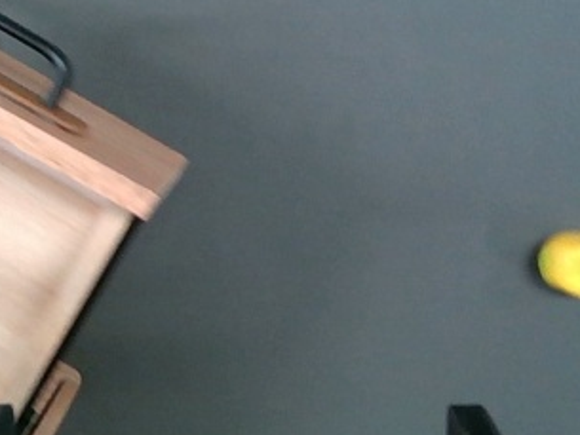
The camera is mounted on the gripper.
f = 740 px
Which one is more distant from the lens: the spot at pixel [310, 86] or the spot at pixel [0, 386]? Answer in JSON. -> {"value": "spot at pixel [310, 86]"}
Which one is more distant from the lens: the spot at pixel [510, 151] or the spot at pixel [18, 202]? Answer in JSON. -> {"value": "spot at pixel [510, 151]"}
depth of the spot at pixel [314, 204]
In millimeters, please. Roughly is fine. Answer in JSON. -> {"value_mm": 683}
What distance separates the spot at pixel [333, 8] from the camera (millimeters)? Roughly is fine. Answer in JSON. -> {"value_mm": 639}
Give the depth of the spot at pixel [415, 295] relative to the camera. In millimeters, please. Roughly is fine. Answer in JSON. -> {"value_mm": 710}
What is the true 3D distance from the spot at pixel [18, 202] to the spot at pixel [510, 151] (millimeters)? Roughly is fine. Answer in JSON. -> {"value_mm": 437}
